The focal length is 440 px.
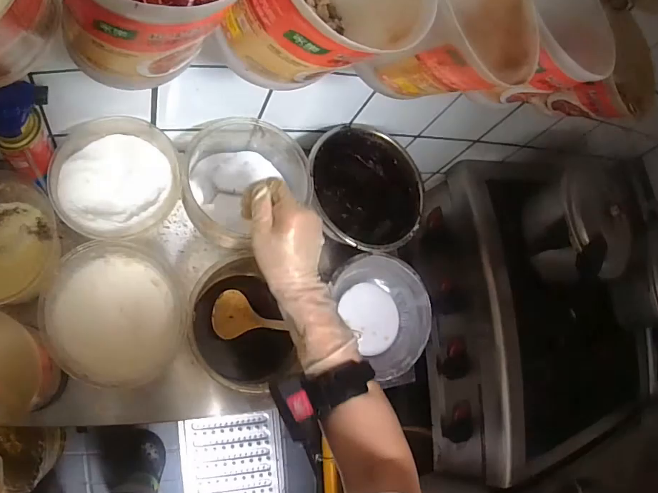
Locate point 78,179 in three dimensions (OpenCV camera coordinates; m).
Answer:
(-0.331, -0.090, 0.512)

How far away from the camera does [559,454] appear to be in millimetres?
772

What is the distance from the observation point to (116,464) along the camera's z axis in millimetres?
1090

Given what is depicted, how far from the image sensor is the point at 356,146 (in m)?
0.703

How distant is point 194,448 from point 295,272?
3.451ft

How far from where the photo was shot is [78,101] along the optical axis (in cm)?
54.1

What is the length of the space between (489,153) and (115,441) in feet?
4.136

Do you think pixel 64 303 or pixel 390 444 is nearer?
pixel 390 444

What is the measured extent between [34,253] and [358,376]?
1.480ft

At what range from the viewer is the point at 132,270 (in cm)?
51.7

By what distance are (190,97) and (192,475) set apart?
3.724 feet

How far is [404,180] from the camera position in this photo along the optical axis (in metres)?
0.704

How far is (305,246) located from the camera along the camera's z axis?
1.433 ft

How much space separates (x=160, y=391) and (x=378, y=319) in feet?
1.908

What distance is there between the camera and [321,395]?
0.414 meters

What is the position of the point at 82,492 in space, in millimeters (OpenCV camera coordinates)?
(-696, 775, 1032)

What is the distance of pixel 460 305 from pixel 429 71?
2.313 feet

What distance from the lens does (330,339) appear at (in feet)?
1.385

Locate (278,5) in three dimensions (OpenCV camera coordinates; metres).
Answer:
(-0.023, -0.143, 0.233)
